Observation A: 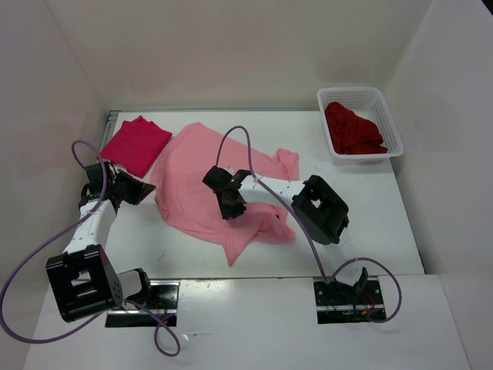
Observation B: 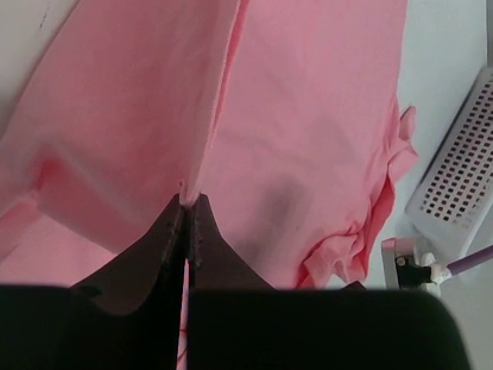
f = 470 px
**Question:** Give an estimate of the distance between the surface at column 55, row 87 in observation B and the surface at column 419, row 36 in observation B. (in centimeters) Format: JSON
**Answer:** {"value_cm": 43.1}

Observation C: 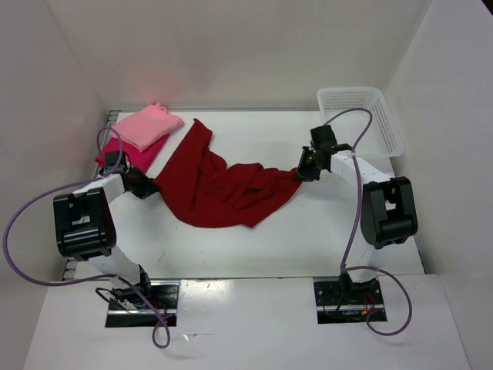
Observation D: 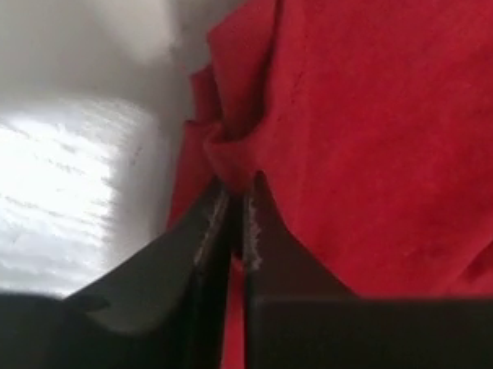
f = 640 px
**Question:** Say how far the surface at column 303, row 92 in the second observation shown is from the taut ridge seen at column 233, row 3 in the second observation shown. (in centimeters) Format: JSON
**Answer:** {"value_cm": 15.1}

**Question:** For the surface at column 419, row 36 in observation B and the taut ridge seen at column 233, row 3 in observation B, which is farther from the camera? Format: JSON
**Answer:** {"value": "surface at column 419, row 36 in observation B"}

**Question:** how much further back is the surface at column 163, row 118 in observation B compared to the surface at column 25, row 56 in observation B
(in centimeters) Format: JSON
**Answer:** {"value_cm": 5.6}

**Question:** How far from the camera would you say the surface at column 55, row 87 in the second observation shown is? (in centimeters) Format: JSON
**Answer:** {"value_cm": 20.7}

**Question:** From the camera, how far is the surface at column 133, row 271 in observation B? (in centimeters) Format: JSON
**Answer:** {"value_cm": 8.6}

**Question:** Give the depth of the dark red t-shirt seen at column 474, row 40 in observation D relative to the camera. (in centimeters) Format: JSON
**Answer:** {"value_cm": 18.7}

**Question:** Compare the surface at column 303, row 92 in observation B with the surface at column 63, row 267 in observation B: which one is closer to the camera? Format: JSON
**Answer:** {"value": "surface at column 63, row 267 in observation B"}

